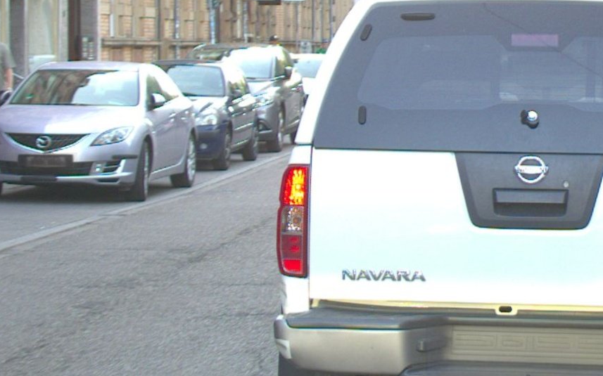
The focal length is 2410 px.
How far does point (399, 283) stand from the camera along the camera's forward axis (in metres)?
7.92

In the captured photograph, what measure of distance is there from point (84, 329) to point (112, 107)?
1213 cm

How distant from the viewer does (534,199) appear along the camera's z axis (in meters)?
7.86

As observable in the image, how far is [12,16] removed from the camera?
3271 cm

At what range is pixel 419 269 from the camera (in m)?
7.89

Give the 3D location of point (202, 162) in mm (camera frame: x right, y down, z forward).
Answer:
(-1120, -289, 27447)

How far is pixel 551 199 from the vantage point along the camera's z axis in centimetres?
783

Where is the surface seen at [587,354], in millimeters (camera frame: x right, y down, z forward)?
(937, 543, 7879)

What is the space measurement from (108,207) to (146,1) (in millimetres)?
25400

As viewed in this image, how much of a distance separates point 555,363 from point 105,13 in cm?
3843

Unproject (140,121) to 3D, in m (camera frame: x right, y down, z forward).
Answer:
(-1.65, -0.68, 24.89)

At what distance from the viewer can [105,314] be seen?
13991 mm

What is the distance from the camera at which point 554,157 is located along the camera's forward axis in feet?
25.6

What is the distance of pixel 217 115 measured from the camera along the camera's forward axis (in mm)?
28310

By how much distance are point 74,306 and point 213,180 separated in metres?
14.2

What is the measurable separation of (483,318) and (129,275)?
336 inches

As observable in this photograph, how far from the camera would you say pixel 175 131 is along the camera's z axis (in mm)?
25690

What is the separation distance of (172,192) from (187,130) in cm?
69
